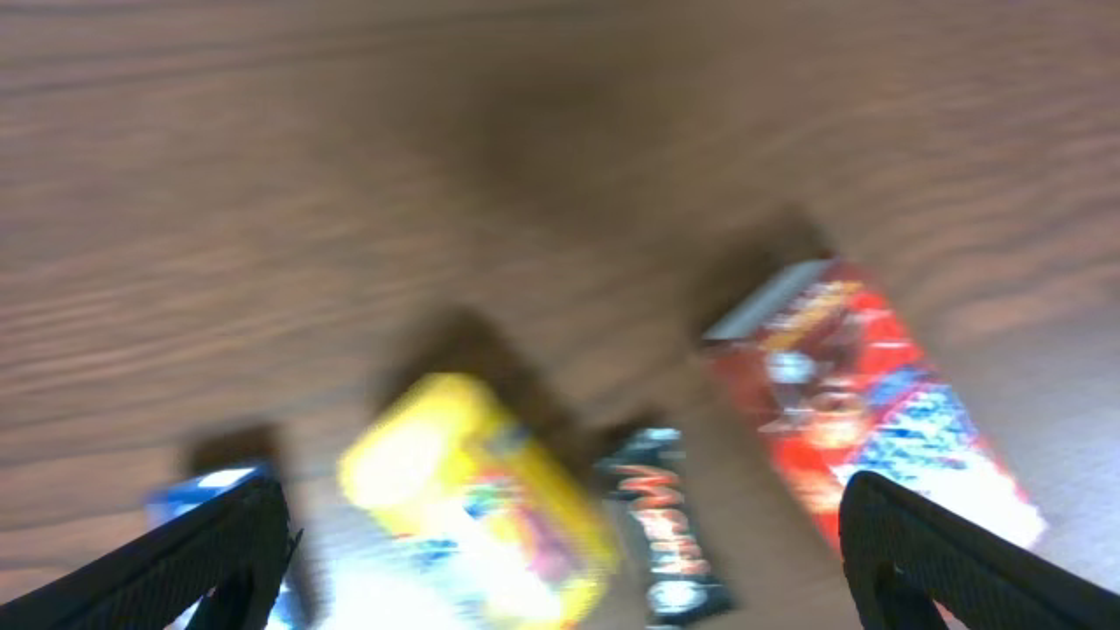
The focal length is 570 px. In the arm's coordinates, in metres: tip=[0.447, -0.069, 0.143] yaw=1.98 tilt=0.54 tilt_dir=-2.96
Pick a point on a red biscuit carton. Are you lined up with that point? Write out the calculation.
Red biscuit carton: at (849, 405)
Spot straight below the gripper: (514, 438)
Error right in the image ≈ 0.130 m
Error up in the image ≈ 0.012 m
Image right, in the arm's axes = (cos(yaw), sin(yaw)) = (cos(1.98), sin(1.98)) = (-0.398, 0.917)
Image up, in the arm's axes = (-sin(yaw), cos(yaw)) = (-0.917, -0.398)
Move = error right × image right + error up × image up = 0.130 × (-0.398, 0.917) + 0.012 × (-0.917, -0.398) = (-0.063, 0.114) m
Target = tip + move = (0.447, -0.069) + (-0.063, 0.114) = (0.384, 0.045) m
Distance to move = √((-0.063)² + 0.114²) = 0.130 m
Lined up (within 0.02 m)? 0.130 ≥ 0.02, so no
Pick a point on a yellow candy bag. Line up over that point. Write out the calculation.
Yellow candy bag: at (448, 471)
Spot straight below the gripper: (514, 438)
Error right in the image ≈ -0.023 m
Error up in the image ≈ -0.010 m
Image right, in the arm's axes = (cos(yaw), sin(yaw)) = (cos(1.98), sin(1.98)) = (-0.398, 0.917)
Image up, in the arm's axes = (-sin(yaw), cos(yaw)) = (-0.917, -0.398)
Move = error right × image right + error up × image up = -0.023 × (-0.398, 0.917) + (-0.010) × (-0.917, -0.398) = (0.018, -0.017) m
Target = tip + move = (0.447, -0.069) + (0.018, -0.017) = (0.465, -0.086) m
Distance to move = √(0.018² + (-0.017)²) = 0.025 m
Lined up before moving (within 0.02 m)? 0.025 ≥ 0.02, so no
